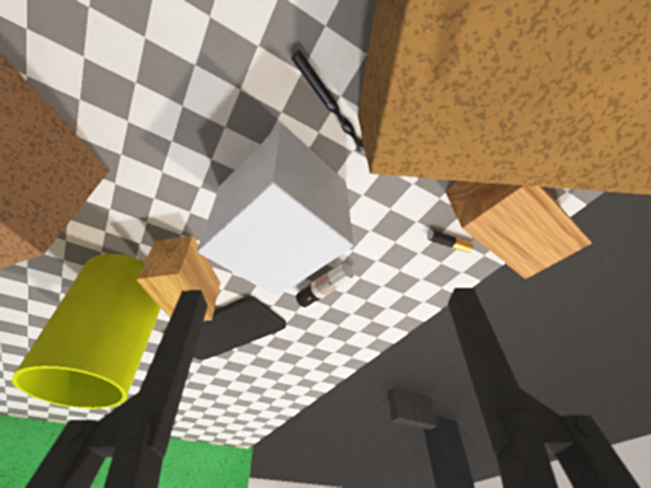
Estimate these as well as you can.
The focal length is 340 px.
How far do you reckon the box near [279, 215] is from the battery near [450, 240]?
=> about 174 mm
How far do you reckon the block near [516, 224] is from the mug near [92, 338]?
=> about 325 mm
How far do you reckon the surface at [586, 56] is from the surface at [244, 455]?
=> about 836 mm
